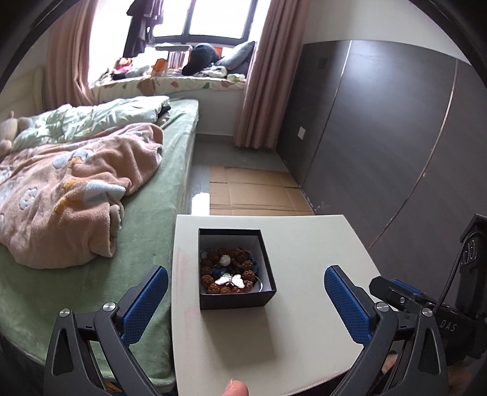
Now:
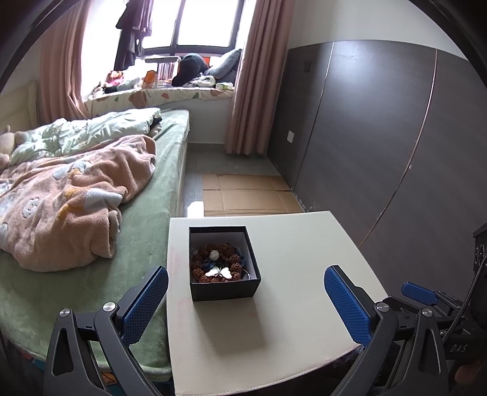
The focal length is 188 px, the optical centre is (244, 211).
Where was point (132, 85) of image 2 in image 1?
[141, 72]
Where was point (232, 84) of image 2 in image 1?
[244, 76]
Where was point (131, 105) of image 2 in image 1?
[139, 92]
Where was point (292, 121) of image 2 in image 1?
[304, 118]
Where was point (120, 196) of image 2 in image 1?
[123, 189]
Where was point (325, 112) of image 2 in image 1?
[339, 111]
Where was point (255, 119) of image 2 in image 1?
[266, 113]
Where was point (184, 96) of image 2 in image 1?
[194, 85]
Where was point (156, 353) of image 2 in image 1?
[159, 364]
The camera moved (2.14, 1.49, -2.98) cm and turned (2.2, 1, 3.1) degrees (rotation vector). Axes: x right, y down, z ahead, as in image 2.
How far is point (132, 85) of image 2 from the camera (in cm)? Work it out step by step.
In image 1: (141, 72)
Lens distortion: too large to triangulate
Estimated depth ≈ 151.0 cm
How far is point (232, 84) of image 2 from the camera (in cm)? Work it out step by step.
In image 1: (244, 76)
Lens distortion: too large to triangulate
Estimated depth ≈ 148.2 cm
